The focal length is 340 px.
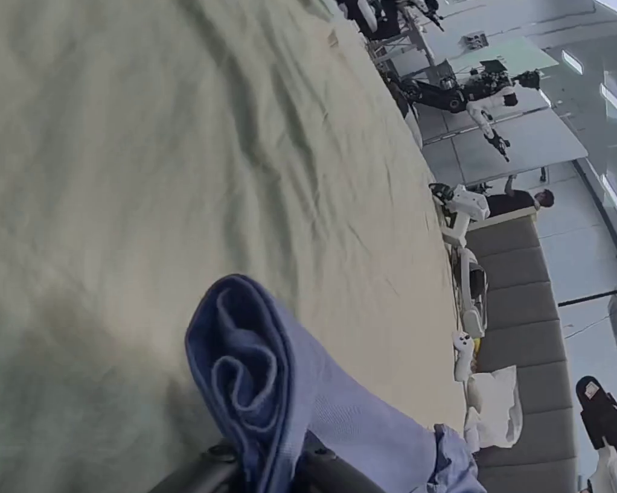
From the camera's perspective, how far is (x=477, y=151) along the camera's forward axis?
10.256 feet

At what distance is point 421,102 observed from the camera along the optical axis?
2669mm

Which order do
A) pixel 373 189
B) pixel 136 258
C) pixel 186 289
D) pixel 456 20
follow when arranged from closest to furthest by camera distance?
pixel 136 258, pixel 186 289, pixel 373 189, pixel 456 20

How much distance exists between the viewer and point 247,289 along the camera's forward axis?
0.366 feet

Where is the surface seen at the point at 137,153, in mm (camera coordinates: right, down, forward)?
(-88, -51, 161)

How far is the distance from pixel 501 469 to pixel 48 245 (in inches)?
47.92

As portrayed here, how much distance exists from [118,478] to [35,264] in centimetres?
9.5

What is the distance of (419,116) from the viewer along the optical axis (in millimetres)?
4070

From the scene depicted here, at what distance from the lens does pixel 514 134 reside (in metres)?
2.962

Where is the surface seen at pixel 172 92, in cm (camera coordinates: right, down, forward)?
(-8.3, -10.1, 19.3)

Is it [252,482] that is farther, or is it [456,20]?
[456,20]

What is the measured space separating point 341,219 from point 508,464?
40.07 inches

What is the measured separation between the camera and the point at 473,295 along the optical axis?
1.039 m

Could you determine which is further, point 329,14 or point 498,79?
point 498,79

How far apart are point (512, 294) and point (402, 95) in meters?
1.986

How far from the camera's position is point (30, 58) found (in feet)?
0.370

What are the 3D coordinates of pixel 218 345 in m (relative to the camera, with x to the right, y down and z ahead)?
(-0.030, 0.033, 0.107)

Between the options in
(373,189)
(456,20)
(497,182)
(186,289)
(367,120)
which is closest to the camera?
(186,289)

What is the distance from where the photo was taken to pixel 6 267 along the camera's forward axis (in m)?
0.093

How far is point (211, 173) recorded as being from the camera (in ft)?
0.677

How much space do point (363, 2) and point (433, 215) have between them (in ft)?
10.947

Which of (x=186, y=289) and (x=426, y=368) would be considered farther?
(x=426, y=368)

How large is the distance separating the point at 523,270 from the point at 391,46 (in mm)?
3824
